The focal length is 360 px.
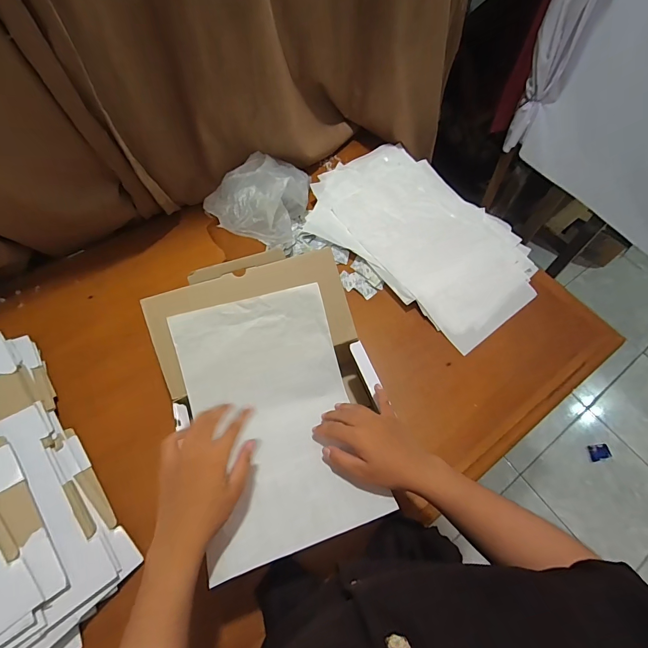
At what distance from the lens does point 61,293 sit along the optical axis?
2.293ft

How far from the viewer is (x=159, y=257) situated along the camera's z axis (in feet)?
2.443

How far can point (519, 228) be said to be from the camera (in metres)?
1.528

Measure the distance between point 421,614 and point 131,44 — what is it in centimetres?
71.7

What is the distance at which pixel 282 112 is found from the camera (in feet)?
2.180

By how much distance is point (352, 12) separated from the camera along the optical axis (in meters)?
0.626

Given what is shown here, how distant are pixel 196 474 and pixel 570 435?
1370 mm

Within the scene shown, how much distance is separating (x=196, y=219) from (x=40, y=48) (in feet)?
1.185

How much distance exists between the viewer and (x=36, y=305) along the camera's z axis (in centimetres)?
68.2

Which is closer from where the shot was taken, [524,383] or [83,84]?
[83,84]

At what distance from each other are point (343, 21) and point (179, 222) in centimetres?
49.7

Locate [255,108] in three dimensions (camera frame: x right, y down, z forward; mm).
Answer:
(-119, -377, 624)

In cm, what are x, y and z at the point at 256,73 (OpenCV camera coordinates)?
(-10.8, -40.3, 57.4)

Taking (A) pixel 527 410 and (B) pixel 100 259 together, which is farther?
(B) pixel 100 259

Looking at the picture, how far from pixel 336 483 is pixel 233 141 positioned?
619 millimetres

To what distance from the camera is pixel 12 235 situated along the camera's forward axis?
63.1cm

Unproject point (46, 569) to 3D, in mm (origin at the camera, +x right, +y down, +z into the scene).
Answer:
(-332, 294, 446)

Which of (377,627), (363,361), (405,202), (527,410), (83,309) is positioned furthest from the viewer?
(405,202)

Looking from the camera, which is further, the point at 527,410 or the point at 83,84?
the point at 527,410

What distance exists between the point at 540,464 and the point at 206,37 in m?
1.462

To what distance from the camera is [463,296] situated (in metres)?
0.675

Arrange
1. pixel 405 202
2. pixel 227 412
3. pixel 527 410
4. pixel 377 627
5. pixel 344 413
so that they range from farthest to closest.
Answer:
pixel 405 202 → pixel 527 410 → pixel 344 413 → pixel 227 412 → pixel 377 627

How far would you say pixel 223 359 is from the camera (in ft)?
1.664
